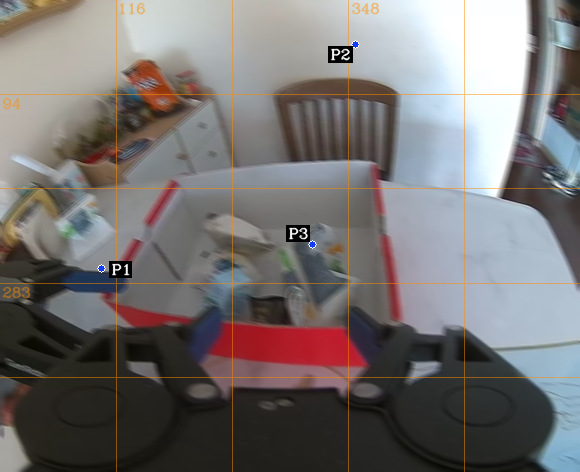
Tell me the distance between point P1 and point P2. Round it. Straight line: 1.00 m.
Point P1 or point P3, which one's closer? I'd say point P3.
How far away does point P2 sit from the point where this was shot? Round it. 0.78 m or so.
